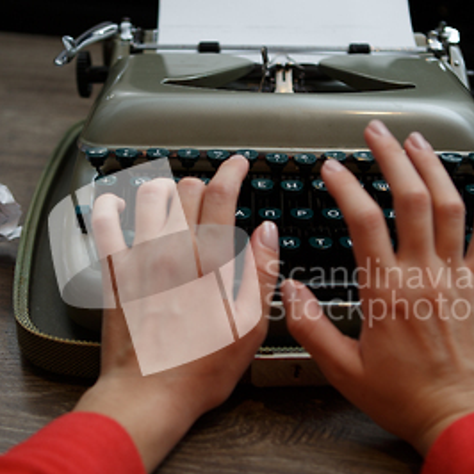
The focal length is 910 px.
**The typewriter keyboard — depth?**
I'd say 62 cm.

**which is deeper the vintage green typewriter at <284, 155> or the surface at <161, 323>**
The vintage green typewriter at <284, 155> is farther.

**Guess how far the surface at <286, 442> is from the lens.**
50 cm.

